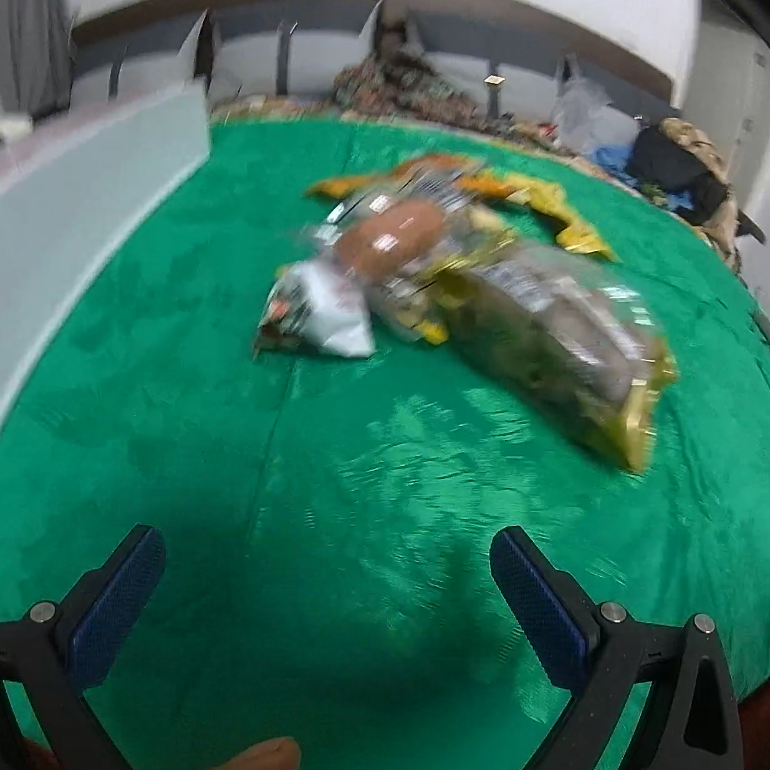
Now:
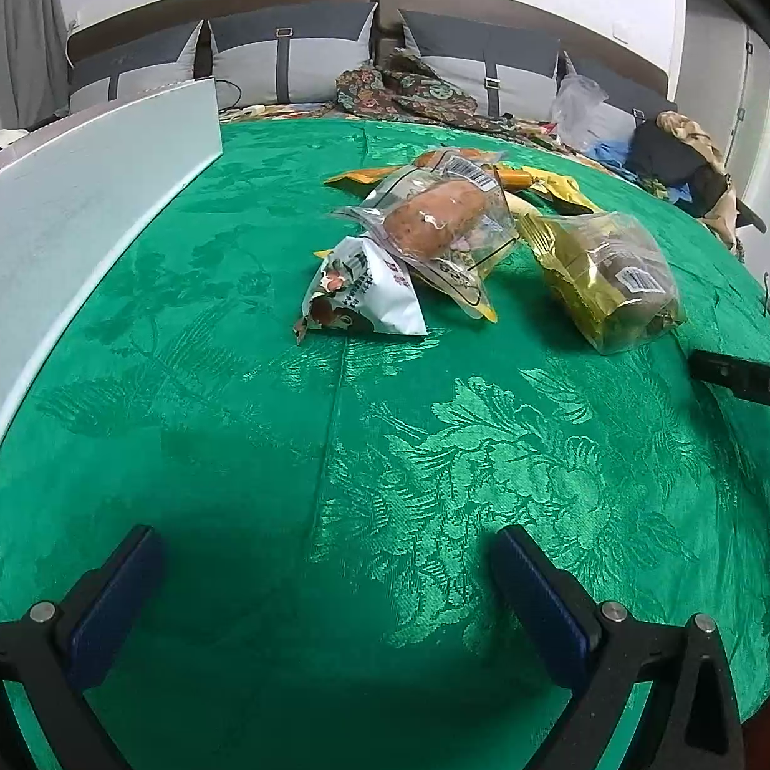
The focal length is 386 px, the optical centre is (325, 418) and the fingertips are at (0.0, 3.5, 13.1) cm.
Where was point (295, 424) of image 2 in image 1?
[242, 437]
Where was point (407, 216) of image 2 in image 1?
[355, 240]
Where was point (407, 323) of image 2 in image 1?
[351, 345]
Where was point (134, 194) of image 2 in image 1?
[120, 204]
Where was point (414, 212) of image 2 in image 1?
[362, 237]
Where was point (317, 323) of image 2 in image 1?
[270, 342]
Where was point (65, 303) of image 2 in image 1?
[53, 311]
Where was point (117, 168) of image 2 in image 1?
[102, 181]
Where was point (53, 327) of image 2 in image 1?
[42, 334]
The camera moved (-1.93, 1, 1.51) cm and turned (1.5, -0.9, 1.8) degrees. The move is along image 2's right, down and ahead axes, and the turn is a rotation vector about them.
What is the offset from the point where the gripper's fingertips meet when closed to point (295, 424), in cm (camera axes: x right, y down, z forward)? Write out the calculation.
In image 1: (242, 437)
Lens distortion: small
Corrected for the turn = (242, 437) rotated by (-1.5, 0.9, -1.8) degrees = (249, 450)
Disparity in x = 249 − 295 = -46 px
Pixels from centre = 249 − 325 = -76 px
Depth = (focal length × move right − pixels from centre × move ahead) / disparity = (386 × (-1.93) − (-76) × 1.51) / (-46) = (-744.98 − (-114.76)) / (-46) = -630.22 / (-46) = 13.7 cm
Right of the camera = (x − centre x) × depth / focal length = (295 − 325) × 13.7 / 386 = -1.1 cm
Down from the camera = (y − centre y) × depth / focal length = (424 − 418) × 13.7 / 386 = 0.2 cm
From the fingertips = (right, down, depth) − fingertips = (-1.1, 0.2, 13.7) − (0.0, 3.5, 13.1) = (-1.1, -3.3, 0.6) cm
Would the fingertips close on that exact spot? no
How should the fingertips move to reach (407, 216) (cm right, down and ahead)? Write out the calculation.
In image 1: (355, 240)
Lens distortion: too large to triangulate
Depth ≈ 14.3 cm
Right of the camera ≈ 3.4 cm
Down from the camera ≈ -8.5 cm
From the fingertips = (right, down, depth) − fingertips = (3.4, -8.5, 14.3) − (0.0, 3.5, 13.1) = (3.4, -12.0, 1.2) cm
Would the fingertips close on that exact spot? no
